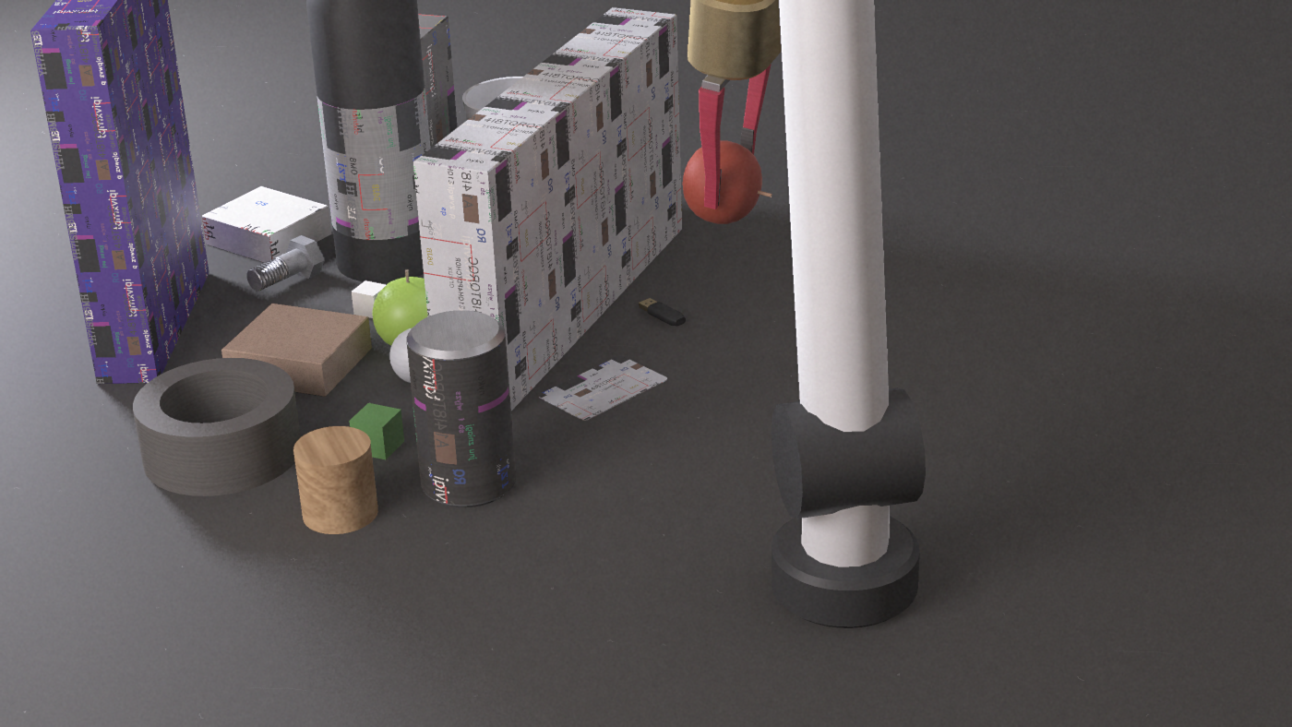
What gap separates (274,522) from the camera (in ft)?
4.495

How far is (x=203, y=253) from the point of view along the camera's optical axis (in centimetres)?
169.4

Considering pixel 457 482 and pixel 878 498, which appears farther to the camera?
pixel 457 482

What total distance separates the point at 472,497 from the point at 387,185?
1.228 feet

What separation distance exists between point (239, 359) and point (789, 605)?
0.471m

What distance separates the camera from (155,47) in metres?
1.558

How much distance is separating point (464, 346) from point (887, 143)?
712 mm

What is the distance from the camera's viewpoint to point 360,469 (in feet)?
4.402

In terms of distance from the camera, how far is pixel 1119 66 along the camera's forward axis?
2071 mm

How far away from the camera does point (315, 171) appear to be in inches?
74.78

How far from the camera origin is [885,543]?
4.101 feet

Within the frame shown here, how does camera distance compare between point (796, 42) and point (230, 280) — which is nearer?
point (796, 42)

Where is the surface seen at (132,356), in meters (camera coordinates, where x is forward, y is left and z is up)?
(1.536, 0.391, 0.005)

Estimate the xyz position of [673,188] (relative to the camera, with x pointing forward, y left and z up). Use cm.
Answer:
(172.3, -2.3, 14.9)

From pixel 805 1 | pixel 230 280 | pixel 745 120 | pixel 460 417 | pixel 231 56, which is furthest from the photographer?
pixel 231 56

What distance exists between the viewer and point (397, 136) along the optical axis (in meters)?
1.630

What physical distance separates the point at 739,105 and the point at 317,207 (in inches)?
18.60

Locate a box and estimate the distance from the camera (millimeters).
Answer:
(557, 190), 1503 millimeters
